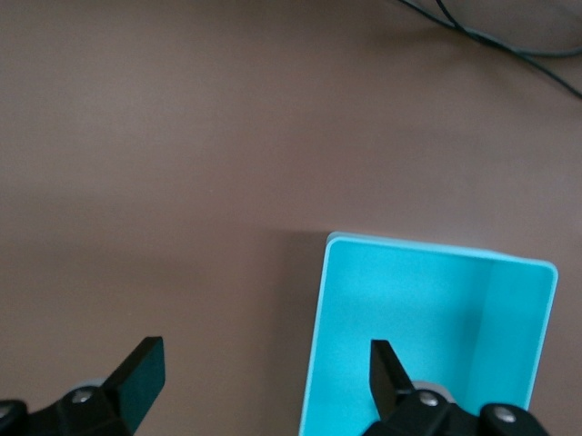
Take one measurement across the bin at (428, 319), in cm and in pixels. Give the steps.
True size ≈ 25.1 cm
Opposite edges: (314, 332), (538, 363)
Size in pixels = √((538 − 314)² + (363 − 332)²) = 226 px
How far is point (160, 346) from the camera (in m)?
0.147
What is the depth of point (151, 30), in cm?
43.5
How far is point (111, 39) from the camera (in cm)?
43.7
